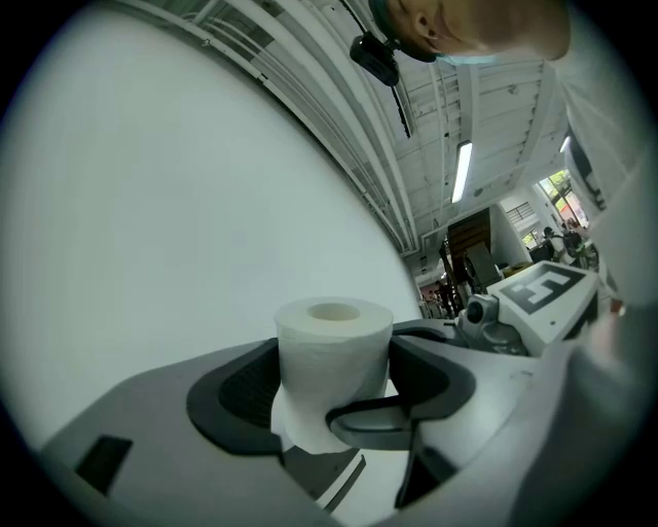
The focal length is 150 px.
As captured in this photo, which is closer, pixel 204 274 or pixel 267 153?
pixel 204 274

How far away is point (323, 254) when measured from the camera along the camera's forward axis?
55.3 cm

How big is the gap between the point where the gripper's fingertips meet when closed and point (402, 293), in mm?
1979

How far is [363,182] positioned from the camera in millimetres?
1673

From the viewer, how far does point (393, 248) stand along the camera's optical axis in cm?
278.8

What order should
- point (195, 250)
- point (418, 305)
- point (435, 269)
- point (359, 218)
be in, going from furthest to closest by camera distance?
point (435, 269) → point (418, 305) → point (359, 218) → point (195, 250)

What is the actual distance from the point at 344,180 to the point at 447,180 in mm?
2063

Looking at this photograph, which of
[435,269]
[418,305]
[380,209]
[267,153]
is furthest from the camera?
[435,269]

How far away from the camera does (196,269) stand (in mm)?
194

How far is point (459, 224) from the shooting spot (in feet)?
10.62

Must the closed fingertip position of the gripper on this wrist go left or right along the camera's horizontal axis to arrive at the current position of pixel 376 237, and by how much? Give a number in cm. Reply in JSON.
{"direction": "right", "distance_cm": 50.4}

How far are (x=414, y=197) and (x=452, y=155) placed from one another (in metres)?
0.95

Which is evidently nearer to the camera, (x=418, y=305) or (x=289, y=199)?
(x=289, y=199)

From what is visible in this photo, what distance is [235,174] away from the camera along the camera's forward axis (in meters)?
0.33

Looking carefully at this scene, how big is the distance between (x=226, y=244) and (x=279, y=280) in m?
0.13

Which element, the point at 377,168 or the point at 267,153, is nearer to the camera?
the point at 267,153

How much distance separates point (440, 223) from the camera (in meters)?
3.22

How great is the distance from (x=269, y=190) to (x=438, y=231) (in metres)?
4.19

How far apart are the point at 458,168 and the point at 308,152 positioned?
77.13 inches

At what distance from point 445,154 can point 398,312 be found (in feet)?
7.54

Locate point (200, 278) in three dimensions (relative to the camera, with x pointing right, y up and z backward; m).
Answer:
(-0.199, -0.025, -0.195)

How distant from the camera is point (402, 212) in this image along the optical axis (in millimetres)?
2453

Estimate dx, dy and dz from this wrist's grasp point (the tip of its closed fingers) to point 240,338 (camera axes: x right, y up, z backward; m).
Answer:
(-0.153, -0.068, -0.102)

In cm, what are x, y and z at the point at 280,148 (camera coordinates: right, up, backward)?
(-22.9, 50.6, -58.4)

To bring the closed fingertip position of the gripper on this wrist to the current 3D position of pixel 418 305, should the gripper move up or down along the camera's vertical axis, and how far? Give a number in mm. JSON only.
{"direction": "down", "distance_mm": 990}

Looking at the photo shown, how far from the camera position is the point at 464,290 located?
342.1 centimetres

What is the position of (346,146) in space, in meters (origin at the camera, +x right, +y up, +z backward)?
(0.140, 1.042, -1.209)
